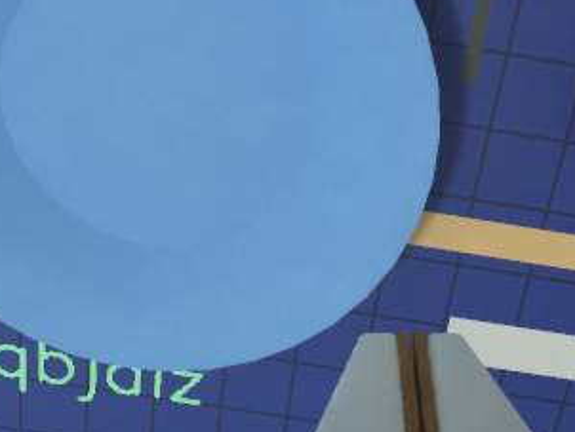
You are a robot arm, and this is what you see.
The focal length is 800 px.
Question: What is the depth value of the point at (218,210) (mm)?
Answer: 275 millimeters

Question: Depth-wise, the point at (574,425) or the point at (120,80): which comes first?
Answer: the point at (120,80)

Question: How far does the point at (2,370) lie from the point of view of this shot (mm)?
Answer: 320 millimeters

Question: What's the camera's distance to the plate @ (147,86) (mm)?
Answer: 259 millimeters

